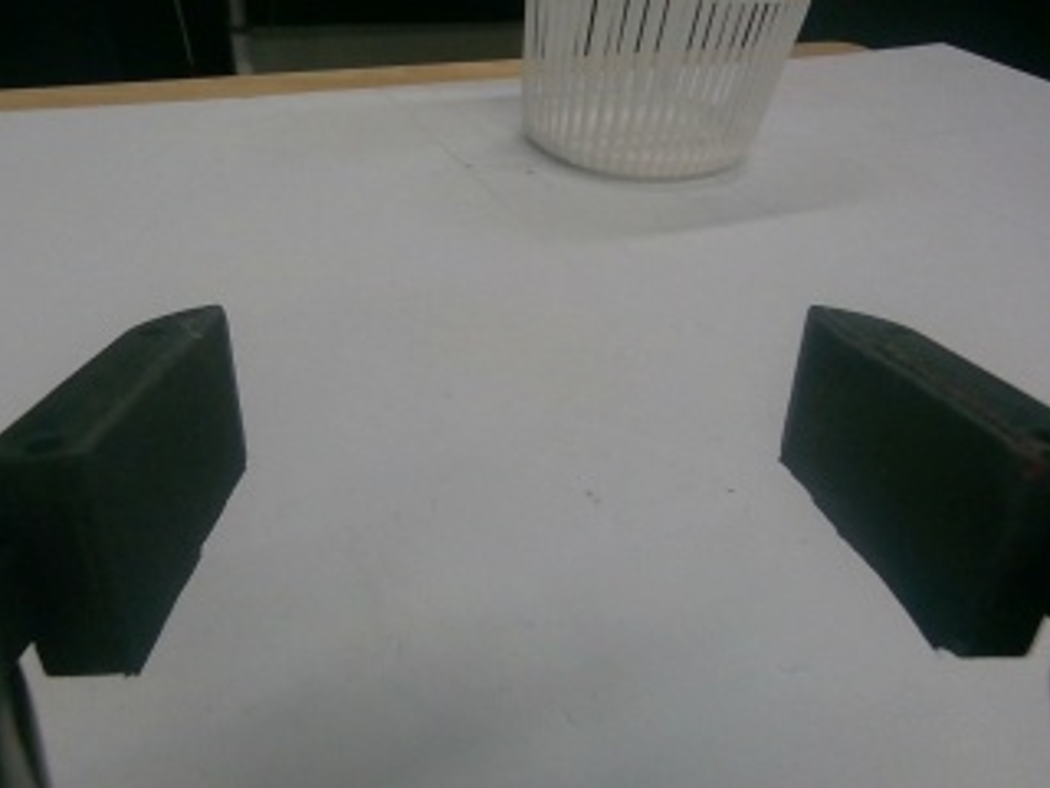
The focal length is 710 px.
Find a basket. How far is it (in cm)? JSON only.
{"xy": [654, 83], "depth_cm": 31.5}
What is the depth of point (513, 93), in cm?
43.9
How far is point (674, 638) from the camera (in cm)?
15.8
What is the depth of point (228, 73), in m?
1.49
